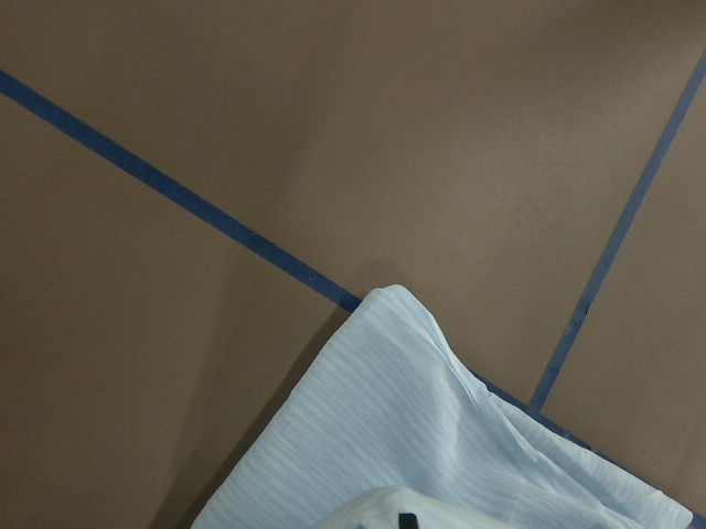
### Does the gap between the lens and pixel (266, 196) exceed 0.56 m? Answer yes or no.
No.

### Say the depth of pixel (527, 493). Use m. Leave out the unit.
0.310

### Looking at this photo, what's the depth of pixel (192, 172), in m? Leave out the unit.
0.280

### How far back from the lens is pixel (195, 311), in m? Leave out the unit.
0.279

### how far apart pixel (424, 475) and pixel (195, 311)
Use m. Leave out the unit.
0.162

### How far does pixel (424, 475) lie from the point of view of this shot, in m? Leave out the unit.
0.300

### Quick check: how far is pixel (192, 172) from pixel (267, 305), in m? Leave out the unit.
0.084

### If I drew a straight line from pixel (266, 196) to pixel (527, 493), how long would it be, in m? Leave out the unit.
0.236

